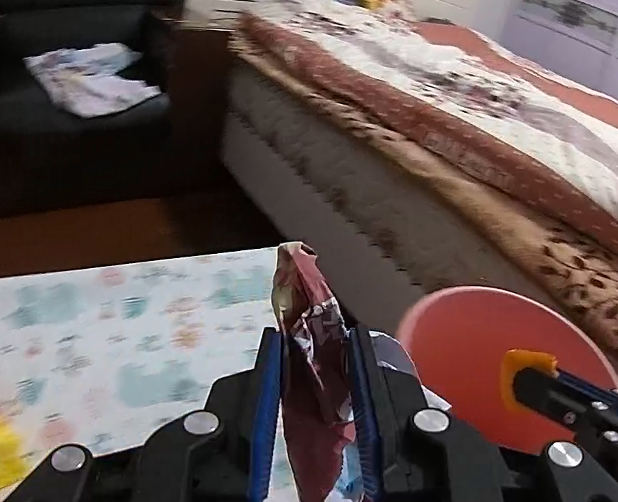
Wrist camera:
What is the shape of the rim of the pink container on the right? Round
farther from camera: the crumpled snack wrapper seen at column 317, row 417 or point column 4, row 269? point column 4, row 269
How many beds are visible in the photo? There is one bed visible.
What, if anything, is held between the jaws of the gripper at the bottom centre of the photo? The gripper is holding a crumpled, reddish-brown wrapper.
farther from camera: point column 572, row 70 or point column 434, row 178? point column 572, row 70
